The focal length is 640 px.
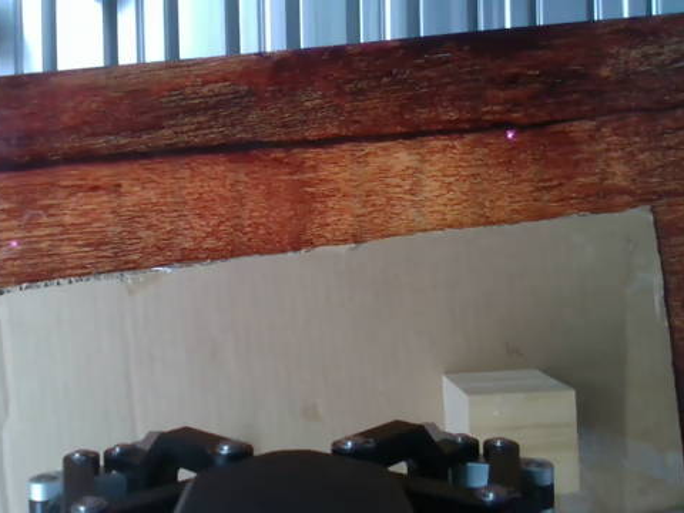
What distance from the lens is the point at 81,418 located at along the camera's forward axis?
397 mm

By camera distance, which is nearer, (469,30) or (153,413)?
(153,413)

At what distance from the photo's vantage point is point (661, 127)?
0.43m

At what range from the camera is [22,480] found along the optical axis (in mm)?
394

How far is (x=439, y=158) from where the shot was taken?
422 mm

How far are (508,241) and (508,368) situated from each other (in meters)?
0.08

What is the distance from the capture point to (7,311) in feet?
1.30

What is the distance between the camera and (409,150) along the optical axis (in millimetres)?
420

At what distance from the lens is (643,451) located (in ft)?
1.40

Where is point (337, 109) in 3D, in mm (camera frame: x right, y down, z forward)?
(-3, -95, 416)

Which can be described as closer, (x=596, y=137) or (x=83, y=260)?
(x=83, y=260)

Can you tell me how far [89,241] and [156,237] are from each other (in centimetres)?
4.2

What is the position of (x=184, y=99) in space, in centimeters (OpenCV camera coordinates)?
(-10.1, -10.1, 40.8)

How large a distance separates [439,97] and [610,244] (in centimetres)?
14.4

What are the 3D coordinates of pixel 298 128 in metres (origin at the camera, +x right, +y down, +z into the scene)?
(-0.028, -0.082, 0.414)

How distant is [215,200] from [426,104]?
0.15 m

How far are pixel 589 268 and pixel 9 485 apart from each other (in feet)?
1.28

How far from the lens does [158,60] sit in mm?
410

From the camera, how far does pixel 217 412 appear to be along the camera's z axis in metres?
0.40

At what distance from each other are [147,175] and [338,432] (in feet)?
0.67
